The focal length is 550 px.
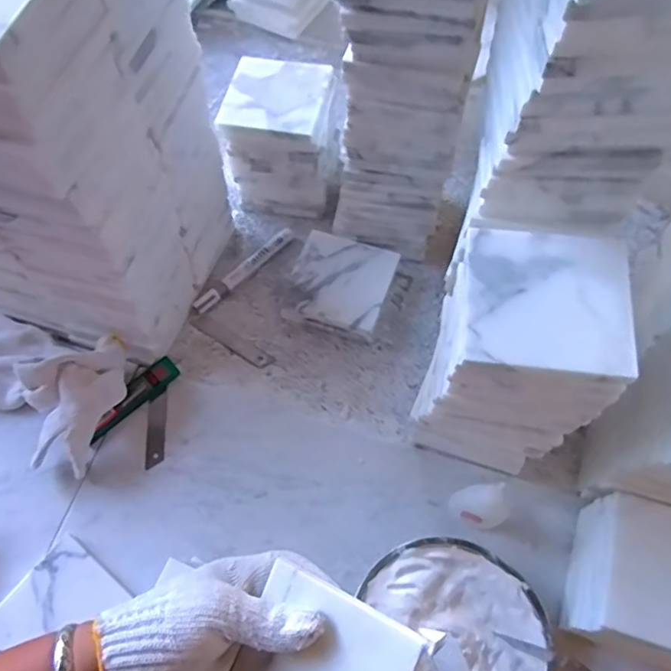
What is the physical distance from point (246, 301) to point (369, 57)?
0.265m

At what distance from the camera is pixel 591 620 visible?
1.318 feet

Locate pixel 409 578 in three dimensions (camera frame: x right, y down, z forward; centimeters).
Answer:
(5.9, 19.5, 43.1)

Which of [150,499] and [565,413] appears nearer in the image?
[565,413]

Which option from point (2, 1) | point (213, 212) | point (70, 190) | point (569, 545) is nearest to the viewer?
point (2, 1)

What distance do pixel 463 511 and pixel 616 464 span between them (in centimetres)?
12.4

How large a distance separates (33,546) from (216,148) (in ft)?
1.414

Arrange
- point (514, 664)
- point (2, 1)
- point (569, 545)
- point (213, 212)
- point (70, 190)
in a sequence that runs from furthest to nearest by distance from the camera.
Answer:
point (213, 212), point (569, 545), point (514, 664), point (70, 190), point (2, 1)

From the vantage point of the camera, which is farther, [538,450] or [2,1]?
[538,450]

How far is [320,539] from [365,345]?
0.684 ft

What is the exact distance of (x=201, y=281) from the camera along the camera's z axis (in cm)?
61.6

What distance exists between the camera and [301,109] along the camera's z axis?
22.86 inches

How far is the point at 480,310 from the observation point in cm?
35.7

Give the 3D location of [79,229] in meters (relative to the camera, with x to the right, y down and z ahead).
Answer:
(-0.186, -0.076, 0.397)

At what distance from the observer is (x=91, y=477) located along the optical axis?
510 mm

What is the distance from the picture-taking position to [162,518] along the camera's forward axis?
49.3cm

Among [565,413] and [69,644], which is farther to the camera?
[565,413]

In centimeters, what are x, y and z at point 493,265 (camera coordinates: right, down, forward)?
(10.3, -4.4, 37.5)

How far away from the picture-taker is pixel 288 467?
20.32 inches

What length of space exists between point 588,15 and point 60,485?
0.533 m

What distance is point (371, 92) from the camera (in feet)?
1.667

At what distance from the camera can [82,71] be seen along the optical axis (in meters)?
0.353

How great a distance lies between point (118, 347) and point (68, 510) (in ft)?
0.529
